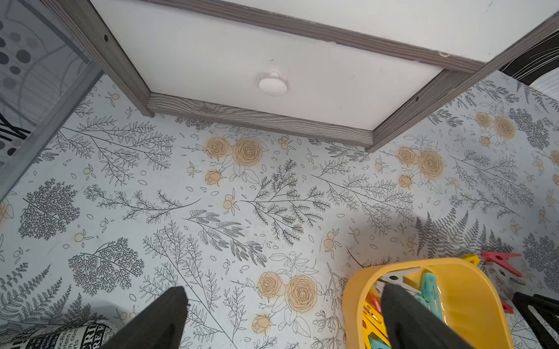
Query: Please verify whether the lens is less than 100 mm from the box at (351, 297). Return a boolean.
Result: false
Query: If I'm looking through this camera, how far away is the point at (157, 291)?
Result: about 238 mm
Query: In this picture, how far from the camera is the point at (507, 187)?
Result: about 334 mm
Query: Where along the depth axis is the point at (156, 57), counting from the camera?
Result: about 206 mm
